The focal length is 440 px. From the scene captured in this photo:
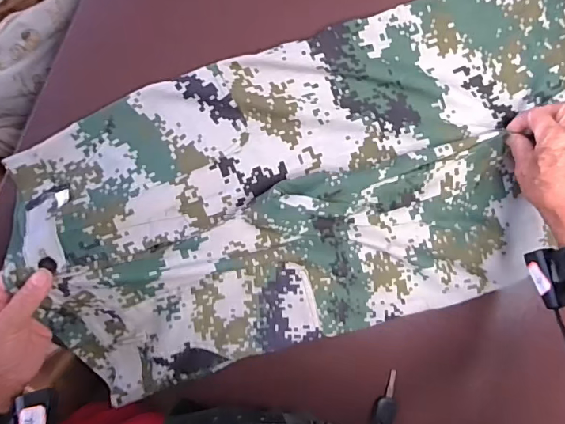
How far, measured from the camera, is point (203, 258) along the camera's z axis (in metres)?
0.559

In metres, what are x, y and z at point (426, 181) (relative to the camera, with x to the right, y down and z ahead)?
(0.194, -0.039, 0.570)

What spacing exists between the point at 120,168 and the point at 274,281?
0.791 feet

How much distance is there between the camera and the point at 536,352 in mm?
588

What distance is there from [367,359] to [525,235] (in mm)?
316

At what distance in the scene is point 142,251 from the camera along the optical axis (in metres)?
0.551

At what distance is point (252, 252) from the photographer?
567 millimetres

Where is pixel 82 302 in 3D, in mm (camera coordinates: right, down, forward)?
(-238, 111, 556)

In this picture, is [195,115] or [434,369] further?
[434,369]

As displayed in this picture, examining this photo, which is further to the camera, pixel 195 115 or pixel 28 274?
pixel 195 115

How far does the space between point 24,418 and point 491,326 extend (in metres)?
0.577

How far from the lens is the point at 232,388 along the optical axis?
85.8 cm

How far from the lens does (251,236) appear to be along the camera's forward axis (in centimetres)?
57.1

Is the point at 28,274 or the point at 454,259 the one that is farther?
the point at 454,259

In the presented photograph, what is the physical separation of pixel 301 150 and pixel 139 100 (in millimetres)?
212

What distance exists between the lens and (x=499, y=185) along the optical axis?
22.42 inches

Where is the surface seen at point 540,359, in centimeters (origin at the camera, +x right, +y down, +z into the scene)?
(36.8, 21.1, 58.5)

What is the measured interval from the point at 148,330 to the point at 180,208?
166 millimetres

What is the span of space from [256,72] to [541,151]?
358 mm

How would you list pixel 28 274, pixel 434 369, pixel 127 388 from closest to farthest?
pixel 28 274, pixel 127 388, pixel 434 369

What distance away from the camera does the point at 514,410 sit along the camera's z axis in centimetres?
60.2

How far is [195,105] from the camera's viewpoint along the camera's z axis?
58.3cm

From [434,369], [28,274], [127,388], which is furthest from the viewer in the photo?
[434,369]
